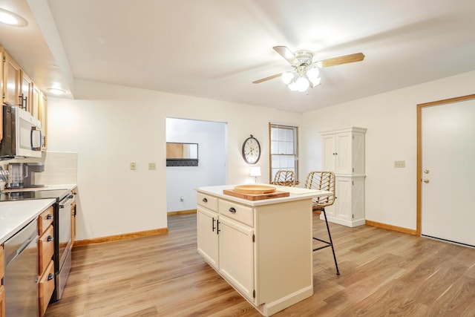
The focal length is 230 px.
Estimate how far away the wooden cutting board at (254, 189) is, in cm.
196.1
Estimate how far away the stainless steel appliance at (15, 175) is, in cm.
258.8
